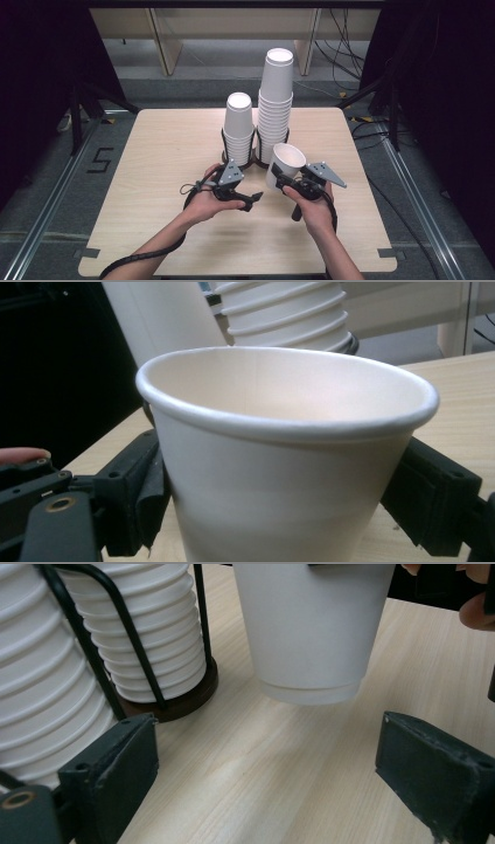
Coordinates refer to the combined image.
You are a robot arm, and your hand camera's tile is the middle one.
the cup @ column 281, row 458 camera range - 4.8 cm
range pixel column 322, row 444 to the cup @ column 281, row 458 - 0.8 cm
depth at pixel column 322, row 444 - 4.5 cm
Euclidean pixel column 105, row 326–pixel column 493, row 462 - 153.8 cm
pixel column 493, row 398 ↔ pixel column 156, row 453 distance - 34.9 cm
